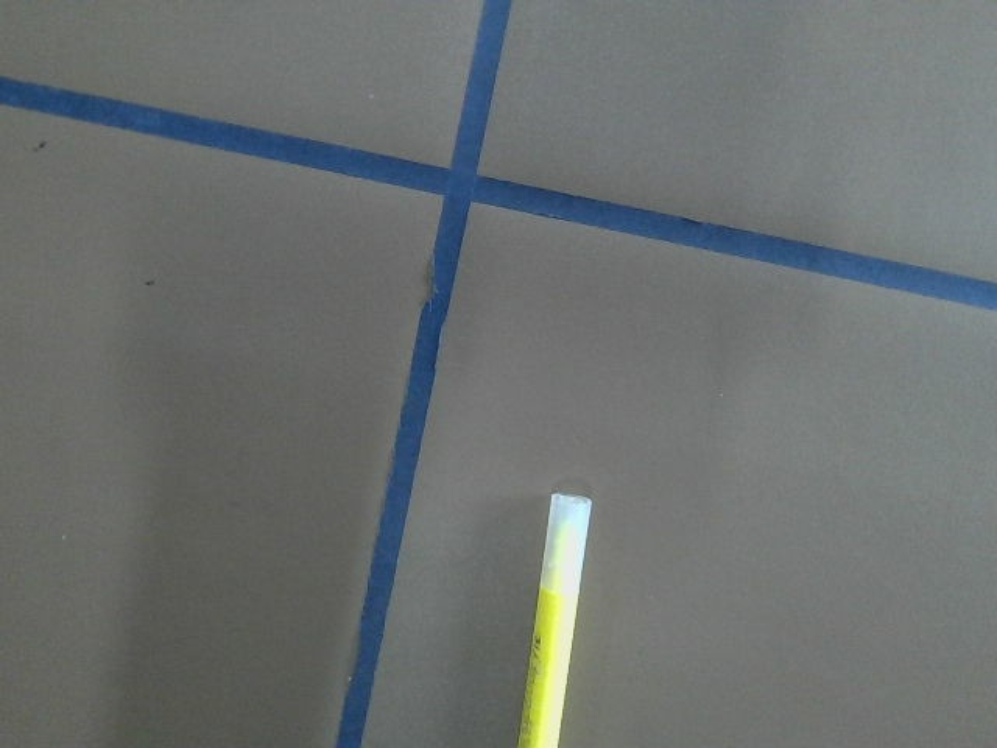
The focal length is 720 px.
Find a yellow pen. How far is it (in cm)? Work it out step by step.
Pixel: (569, 510)
Edge pixels: (536, 619), (574, 625)
Span in pixels = sqrt((574 - 536)^2 + (625 - 619)^2) = 38 px
Physical span ≈ 1.5 cm
Depth = focal length * physical span / span in pixels = 720 * 1.5 / 38 = 28.4 cm
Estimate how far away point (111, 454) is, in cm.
28.2
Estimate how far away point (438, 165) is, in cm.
27.3
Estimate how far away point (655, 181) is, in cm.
27.4
